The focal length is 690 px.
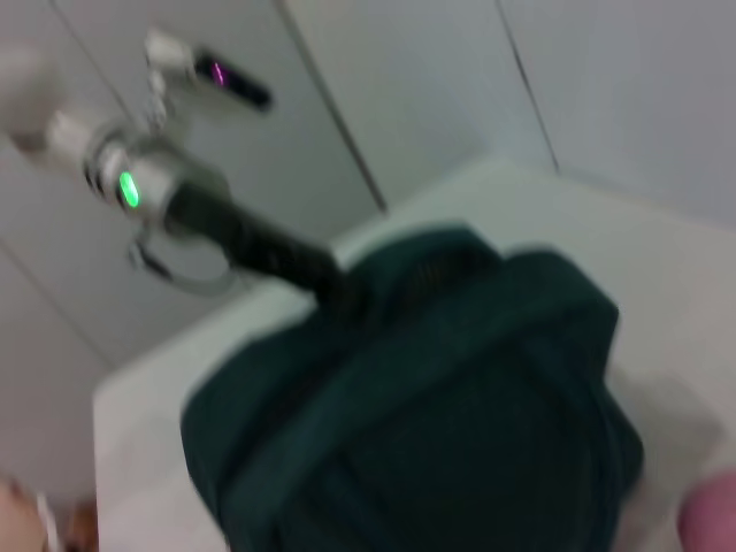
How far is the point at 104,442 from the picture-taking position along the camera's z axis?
695 millimetres

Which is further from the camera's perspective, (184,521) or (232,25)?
(232,25)

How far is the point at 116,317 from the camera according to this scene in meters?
1.53

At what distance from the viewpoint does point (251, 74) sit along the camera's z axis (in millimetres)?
1443

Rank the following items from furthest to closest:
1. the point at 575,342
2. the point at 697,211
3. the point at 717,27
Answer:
the point at 697,211 → the point at 717,27 → the point at 575,342

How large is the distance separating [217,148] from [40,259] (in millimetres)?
424

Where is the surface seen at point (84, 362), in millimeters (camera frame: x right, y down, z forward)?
(-645, 185, 1559)

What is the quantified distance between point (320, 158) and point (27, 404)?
2.807 ft

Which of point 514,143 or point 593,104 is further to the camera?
point 514,143

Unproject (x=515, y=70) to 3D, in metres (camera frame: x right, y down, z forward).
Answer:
(0.139, -0.207, 0.694)

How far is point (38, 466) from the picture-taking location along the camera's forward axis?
1653 millimetres

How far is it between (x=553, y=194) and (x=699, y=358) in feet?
0.88

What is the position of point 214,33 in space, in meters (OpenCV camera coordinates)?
(-0.319, -0.488, 1.393)

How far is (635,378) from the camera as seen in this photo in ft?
1.54

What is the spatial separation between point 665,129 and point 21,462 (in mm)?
1605

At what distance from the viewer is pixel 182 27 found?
1.37 m

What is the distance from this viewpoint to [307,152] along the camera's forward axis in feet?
5.09

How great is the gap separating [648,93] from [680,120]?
1.28 inches

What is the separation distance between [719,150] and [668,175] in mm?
70

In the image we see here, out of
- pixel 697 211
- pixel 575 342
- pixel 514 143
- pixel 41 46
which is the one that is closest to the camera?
pixel 575 342

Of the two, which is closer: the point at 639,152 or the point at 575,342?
the point at 575,342

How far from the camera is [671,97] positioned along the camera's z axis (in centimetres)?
52.0

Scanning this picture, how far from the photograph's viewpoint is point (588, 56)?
22.60 inches
